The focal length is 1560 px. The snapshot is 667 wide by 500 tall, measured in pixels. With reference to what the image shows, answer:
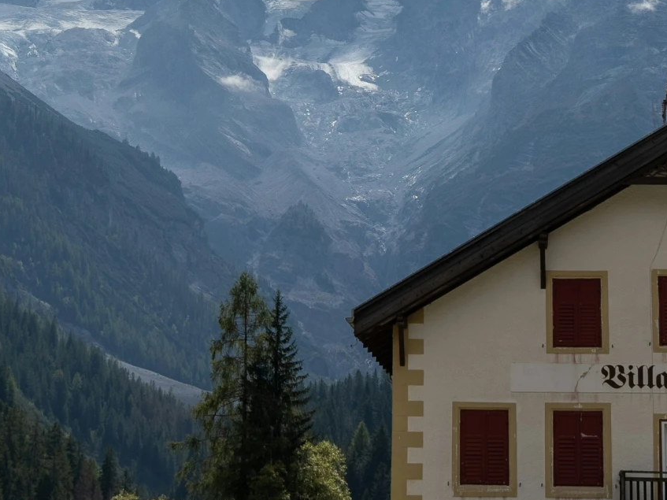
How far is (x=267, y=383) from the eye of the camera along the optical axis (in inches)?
3162

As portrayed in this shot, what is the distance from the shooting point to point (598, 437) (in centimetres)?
3722

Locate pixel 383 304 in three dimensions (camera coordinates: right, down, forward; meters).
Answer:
(1.20, 1.30, 37.99)

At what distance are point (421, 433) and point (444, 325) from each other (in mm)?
2627

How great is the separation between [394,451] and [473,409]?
7.02ft

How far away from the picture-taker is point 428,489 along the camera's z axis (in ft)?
122

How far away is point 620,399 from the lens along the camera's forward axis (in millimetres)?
37312

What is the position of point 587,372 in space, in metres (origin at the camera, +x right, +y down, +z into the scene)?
(6.03, 2.87, 37.47)

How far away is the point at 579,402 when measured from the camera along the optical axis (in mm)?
37370

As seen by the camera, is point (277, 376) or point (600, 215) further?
point (277, 376)

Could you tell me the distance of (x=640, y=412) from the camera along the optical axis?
37.2 meters

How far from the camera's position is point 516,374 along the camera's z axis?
37.6m

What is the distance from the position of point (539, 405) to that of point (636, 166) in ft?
20.1

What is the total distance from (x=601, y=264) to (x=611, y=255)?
13.2 inches

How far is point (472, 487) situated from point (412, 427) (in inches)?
76.9

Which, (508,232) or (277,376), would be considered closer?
(508,232)

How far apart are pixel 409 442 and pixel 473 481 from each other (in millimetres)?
1746

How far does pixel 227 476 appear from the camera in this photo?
78.4 metres

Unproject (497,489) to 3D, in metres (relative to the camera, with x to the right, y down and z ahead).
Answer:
(3.83, 5.56, 37.13)

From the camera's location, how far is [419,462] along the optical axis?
3738 centimetres
